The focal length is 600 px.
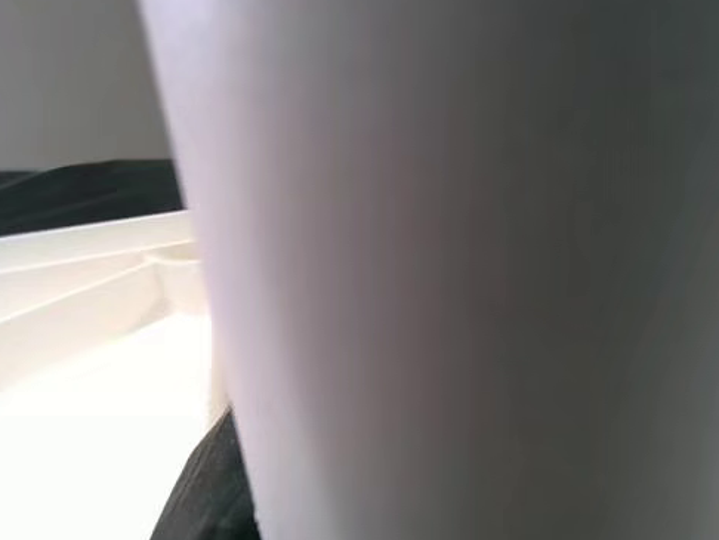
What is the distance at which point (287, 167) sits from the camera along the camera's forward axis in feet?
0.167

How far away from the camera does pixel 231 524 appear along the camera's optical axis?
2.43 inches

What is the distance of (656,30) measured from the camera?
1.55 inches

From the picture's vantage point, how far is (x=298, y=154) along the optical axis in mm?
50

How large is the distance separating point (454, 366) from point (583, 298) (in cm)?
1.3

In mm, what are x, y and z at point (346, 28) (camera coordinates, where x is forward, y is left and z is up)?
(44, 1, 18)

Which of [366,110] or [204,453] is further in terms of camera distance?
[204,453]

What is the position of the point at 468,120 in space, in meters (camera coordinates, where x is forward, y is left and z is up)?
(0.044, -0.008, 0.011)

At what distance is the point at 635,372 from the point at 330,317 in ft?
0.090

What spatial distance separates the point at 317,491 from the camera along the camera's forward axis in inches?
2.41

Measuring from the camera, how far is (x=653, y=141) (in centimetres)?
4.3

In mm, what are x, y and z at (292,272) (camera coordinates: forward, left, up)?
(55, 6, 0)

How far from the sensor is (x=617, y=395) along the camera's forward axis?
0.173 feet

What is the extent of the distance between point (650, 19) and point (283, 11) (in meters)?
0.026

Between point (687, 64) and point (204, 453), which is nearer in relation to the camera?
point (687, 64)

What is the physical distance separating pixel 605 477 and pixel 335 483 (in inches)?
1.04

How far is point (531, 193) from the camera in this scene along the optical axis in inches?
1.76

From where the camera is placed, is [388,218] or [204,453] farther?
[204,453]

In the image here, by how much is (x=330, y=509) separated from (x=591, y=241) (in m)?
0.037

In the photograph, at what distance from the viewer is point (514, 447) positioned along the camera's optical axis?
0.056 m
